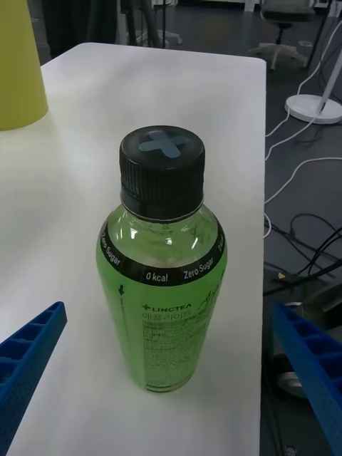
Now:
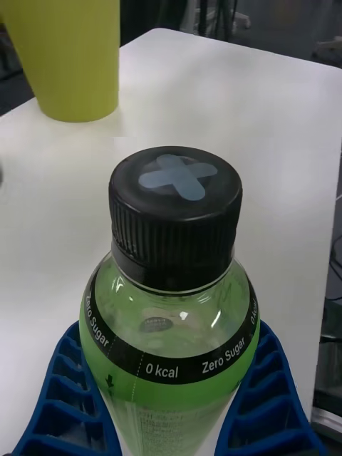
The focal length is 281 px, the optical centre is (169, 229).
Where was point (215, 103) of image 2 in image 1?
[145, 98]
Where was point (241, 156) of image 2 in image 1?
hidden
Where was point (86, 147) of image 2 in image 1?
[17, 150]
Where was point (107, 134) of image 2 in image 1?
[38, 137]
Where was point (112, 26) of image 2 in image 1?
[23, 29]
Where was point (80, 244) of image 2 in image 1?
[16, 237]
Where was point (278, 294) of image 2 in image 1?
hidden
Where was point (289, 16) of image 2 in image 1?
[216, 30]
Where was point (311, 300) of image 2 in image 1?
[251, 248]
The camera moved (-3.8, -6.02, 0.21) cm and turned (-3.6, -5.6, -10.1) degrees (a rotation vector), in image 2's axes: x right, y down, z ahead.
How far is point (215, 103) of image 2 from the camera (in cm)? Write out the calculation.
Same point in image 1: (145, 98)
Lens distortion: small
Corrected for the turn = (145, 98) rotated by (3.6, 5.6, 10.1) degrees = (198, 76)
Shift in y = 76 - 103 = -27 px
Pixels from centre = 76 - 229 = -153 px
Depth = (focal length * move down - pixels from centre * move ahead) / shift = (281 * (-6.02) - (-153) * 0.21) / (-27) = (-1691.62 - (-32.13)) / (-27) = -1659.49 / (-27) = 61.5 cm
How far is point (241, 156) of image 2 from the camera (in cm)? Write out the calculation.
Same point in image 1: hidden, so can't triangulate
Depth ≈ 49.1 cm
